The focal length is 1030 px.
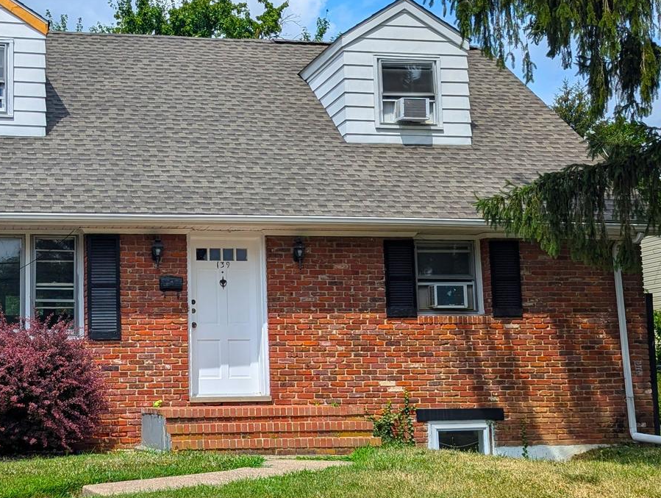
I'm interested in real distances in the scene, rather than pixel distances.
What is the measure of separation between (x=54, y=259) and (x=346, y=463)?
4.44 meters

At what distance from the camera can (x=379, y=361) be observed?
1263 centimetres

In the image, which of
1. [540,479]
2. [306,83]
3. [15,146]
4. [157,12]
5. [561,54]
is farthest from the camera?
[157,12]

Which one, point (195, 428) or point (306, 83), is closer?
point (195, 428)

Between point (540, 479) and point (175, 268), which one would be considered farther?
point (175, 268)

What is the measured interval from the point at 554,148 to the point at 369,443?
561 cm

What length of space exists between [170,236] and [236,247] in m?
0.85

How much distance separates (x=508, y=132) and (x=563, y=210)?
4104 mm

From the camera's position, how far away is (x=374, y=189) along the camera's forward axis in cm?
1307

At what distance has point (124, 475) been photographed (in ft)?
28.3

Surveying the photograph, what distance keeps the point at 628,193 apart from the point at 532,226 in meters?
0.99

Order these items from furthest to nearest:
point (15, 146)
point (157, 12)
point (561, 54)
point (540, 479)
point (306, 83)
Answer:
point (157, 12) → point (306, 83) → point (15, 146) → point (561, 54) → point (540, 479)

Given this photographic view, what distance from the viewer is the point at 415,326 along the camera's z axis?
42.2 feet

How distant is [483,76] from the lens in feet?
54.9

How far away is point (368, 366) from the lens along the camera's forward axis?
12.6 m

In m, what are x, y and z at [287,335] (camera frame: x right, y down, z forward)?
(-0.52, 1.04, 12.32)

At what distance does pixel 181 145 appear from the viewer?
43.4 feet

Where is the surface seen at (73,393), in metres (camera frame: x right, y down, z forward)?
(-2.77, 1.57, 10.84)

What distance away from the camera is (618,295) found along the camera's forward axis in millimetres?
13569

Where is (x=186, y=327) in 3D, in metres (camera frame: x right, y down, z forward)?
(-1.70, 0.93, 12.00)

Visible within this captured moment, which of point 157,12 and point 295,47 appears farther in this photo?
point 157,12

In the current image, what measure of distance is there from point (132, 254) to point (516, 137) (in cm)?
610

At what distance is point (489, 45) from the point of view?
10167mm
